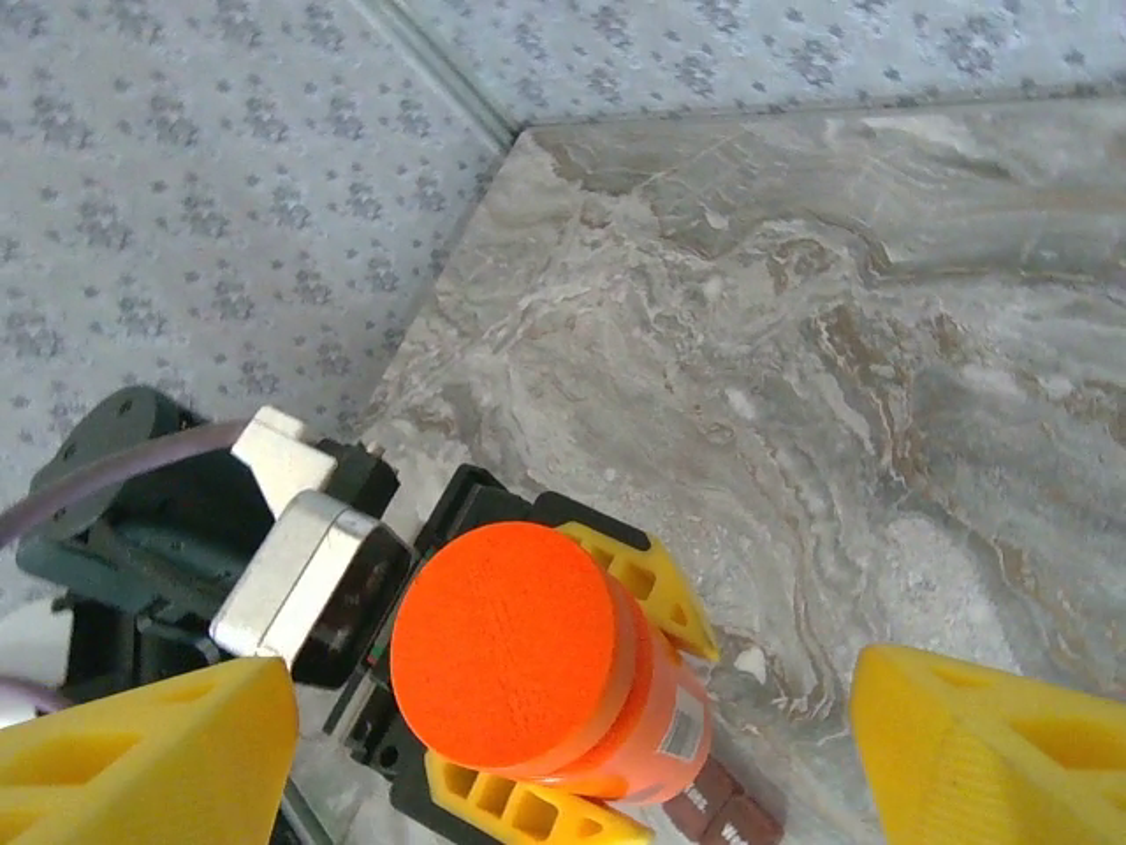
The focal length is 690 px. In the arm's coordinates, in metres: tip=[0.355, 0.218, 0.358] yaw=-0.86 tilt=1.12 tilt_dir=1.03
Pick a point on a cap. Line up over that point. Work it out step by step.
Cap: at (507, 641)
Going straight down, the gripper lands at: (956, 809)
Offset right in the picture ≈ -0.032 m
Offset up in the picture ≈ 0.017 m
Picture right, in the arm's axes = (cos(yaw), sin(yaw)) = (cos(-0.86), sin(-0.86)) = (0.652, -0.758)
Picture up, in the arm's axes = (-sin(yaw), cos(yaw)) = (0.758, 0.652)
Move = offset right * picture right + offset up * picture up = -0.032 * (0.652, -0.758) + 0.017 * (0.758, 0.652) = (-0.008, 0.035) m
Target = tip + move = (0.355, 0.218) + (-0.008, 0.035) = (0.347, 0.253) m
Distance to move = sqrt((-0.008)^2 + 0.035^2) = 0.036 m
Lined up already (within 0.02 m)? 0.036 >= 0.02, so no
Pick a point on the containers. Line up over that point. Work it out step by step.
Containers: at (731, 821)
Going straight down, the gripper lands at: (956, 809)
Offset right in the picture ≈ -0.109 m
Offset up in the picture ≈ -0.001 m
Picture right, in the arm's axes = (cos(yaw), sin(yaw)) = (cos(-0.86), sin(-0.86)) = (0.652, -0.758)
Picture up, in the arm's axes = (-sin(yaw), cos(yaw)) = (0.758, 0.652)
Move = offset right * picture right + offset up * picture up = -0.109 * (0.652, -0.758) + (-0.001) * (0.758, 0.652) = (-0.072, 0.082) m
Target = tip + move = (0.355, 0.218) + (-0.072, 0.082) = (0.283, 0.300) m
Distance to move = sqrt((-0.072)^2 + 0.082^2) = 0.109 m
Lined up already (within 0.02 m)? 0.109 >= 0.02, so no
